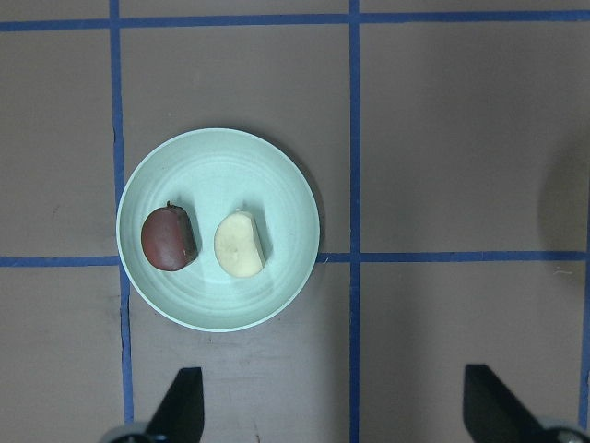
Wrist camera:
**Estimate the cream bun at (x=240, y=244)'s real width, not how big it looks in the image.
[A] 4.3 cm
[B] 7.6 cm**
[A]

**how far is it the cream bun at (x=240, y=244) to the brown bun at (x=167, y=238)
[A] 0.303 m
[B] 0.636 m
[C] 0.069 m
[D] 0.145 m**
[C]

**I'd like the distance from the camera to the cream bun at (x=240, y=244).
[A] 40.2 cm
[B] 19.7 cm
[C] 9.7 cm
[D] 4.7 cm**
[A]

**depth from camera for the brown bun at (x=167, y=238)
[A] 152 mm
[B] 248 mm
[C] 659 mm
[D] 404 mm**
[D]

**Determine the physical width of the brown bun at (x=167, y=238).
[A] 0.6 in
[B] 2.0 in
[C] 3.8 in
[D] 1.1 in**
[B]

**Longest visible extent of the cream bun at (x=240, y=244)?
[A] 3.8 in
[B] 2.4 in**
[B]

